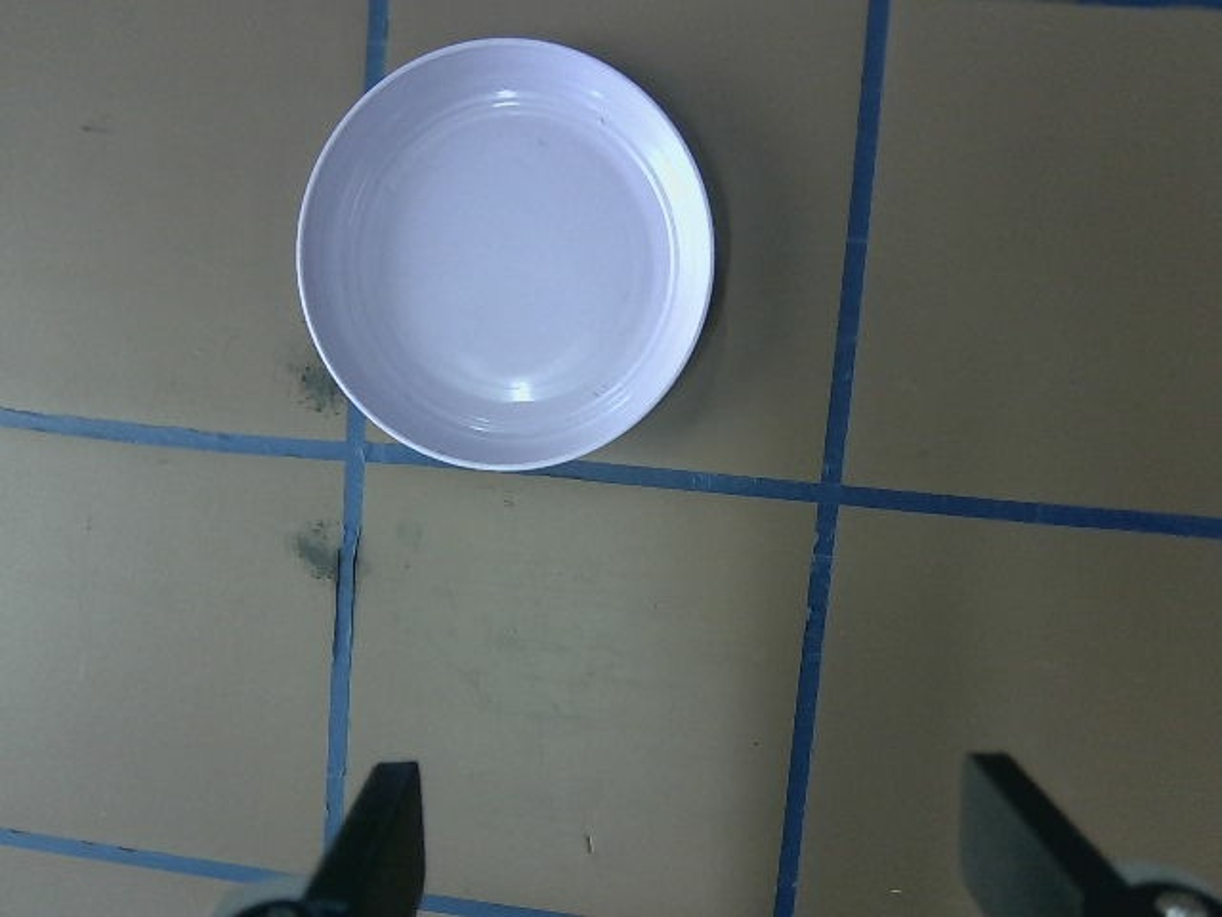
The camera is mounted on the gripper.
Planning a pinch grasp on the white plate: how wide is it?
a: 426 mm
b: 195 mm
b
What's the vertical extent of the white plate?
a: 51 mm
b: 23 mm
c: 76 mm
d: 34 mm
b
